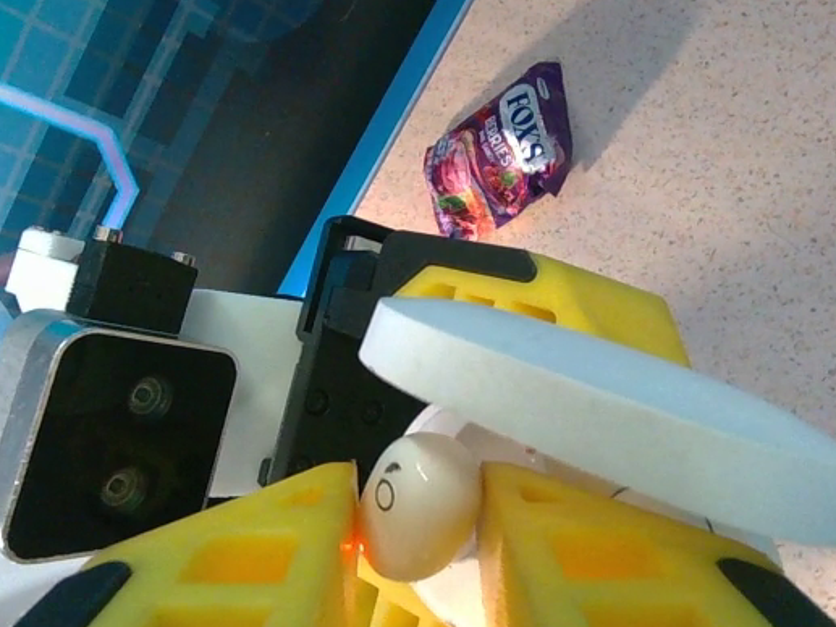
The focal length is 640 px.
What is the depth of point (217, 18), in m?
0.589
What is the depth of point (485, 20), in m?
0.649
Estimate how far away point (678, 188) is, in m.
0.470
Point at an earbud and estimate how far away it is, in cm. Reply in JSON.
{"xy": [424, 492], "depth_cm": 8.2}
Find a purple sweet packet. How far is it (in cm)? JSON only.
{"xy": [506, 157], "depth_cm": 53.2}
